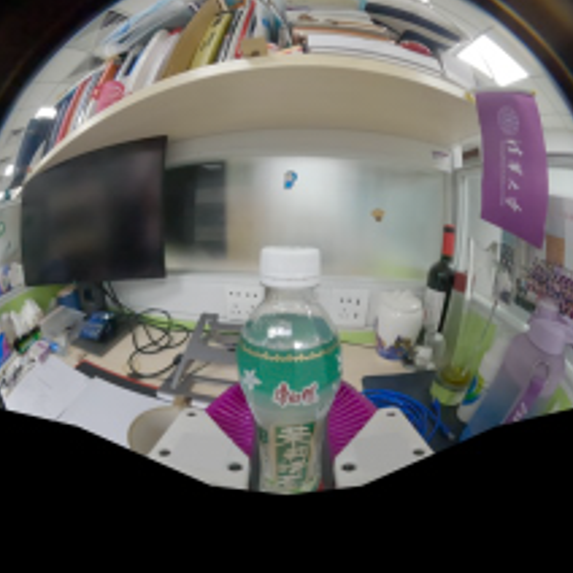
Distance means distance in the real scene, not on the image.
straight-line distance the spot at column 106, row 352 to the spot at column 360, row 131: 74.6 centimetres
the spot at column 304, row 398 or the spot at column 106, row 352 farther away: the spot at column 106, row 352
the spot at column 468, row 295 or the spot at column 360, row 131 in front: the spot at column 468, row 295
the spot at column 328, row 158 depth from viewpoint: 44.0 centimetres
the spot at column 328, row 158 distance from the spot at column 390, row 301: 31.7 centimetres
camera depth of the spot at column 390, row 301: 41.0 centimetres
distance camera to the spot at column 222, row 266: 53.8 centimetres
